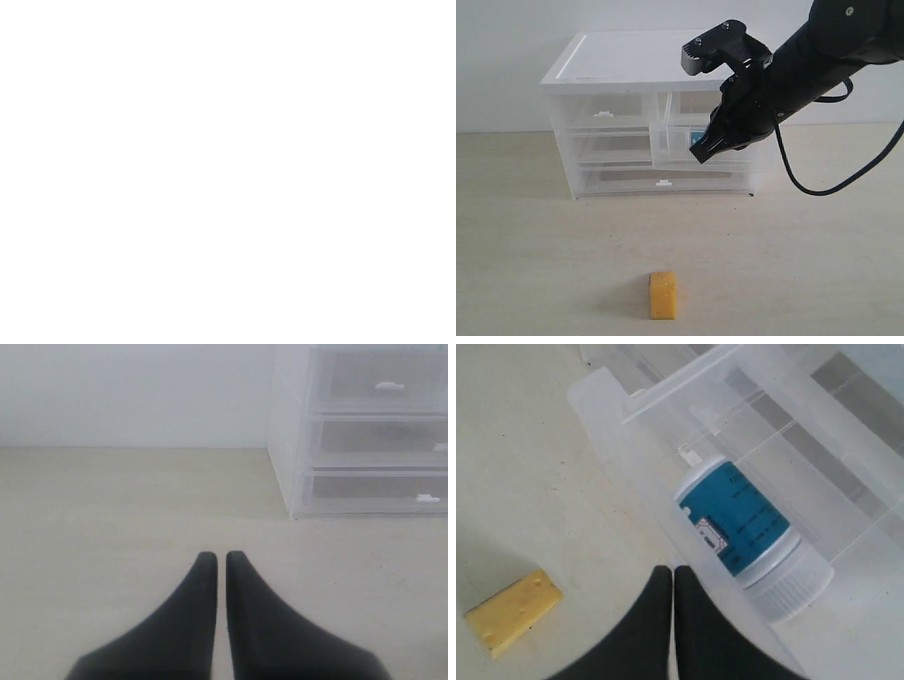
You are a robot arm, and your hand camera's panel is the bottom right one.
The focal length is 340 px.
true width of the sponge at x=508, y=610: 3.9 centimetres
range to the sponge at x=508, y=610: 26.9 centimetres
